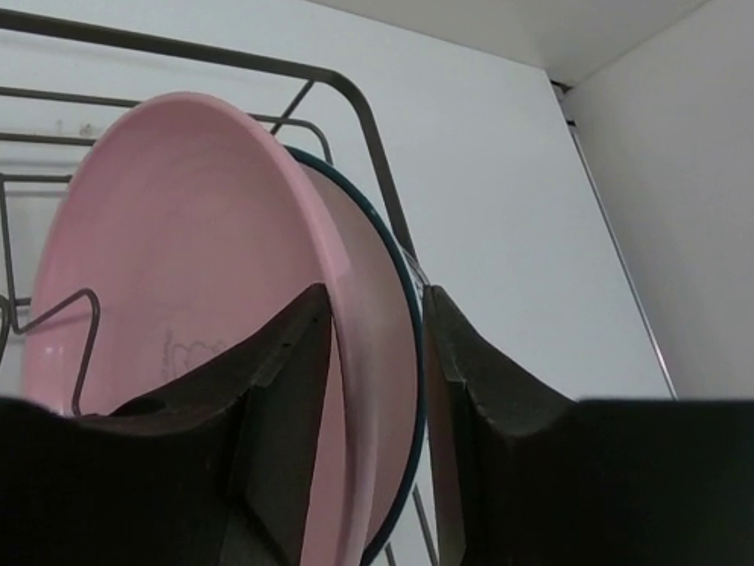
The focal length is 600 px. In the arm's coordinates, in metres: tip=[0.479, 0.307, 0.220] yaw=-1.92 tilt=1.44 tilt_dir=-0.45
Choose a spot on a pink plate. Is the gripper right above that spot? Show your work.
Pink plate: at (187, 273)
Spot straight below the gripper: (152, 432)
Error right in the picture ≈ -0.026 m, ignoring height (the point only appears right of the landing spot because of the viewpoint)
Error up in the picture ≈ 0.033 m
Picture right, in the arm's axes = (cos(yaw), sin(yaw)) = (cos(-1.92), sin(-1.92)) = (-0.342, -0.940)
Picture up, in the arm's axes = (-sin(yaw), cos(yaw)) = (0.940, -0.342)
Move = error right × picture right + error up × picture up = -0.026 × (-0.342, -0.940) + 0.033 × (0.940, -0.342) = (0.040, 0.013) m
Goal = tip + move = (0.479, 0.307) + (0.040, 0.013) = (0.519, 0.320) m
Length of the move = √(0.040² + 0.013²) = 0.042 m
Lined up (within 0.02 m)? 0.042 ≥ 0.02, so no
